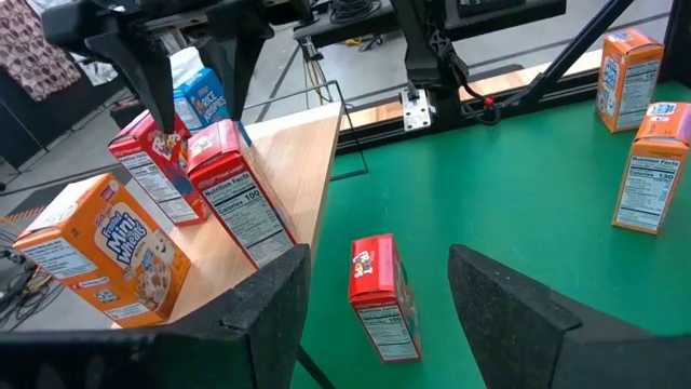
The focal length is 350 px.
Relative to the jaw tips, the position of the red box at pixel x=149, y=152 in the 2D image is higher.
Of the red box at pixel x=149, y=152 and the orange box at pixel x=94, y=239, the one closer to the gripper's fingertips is the orange box.
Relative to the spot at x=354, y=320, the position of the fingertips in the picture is higher.
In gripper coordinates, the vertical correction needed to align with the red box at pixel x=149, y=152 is 0.022 m down.
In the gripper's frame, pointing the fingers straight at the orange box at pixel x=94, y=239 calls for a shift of 0.203 m to the left and 0.063 m down.
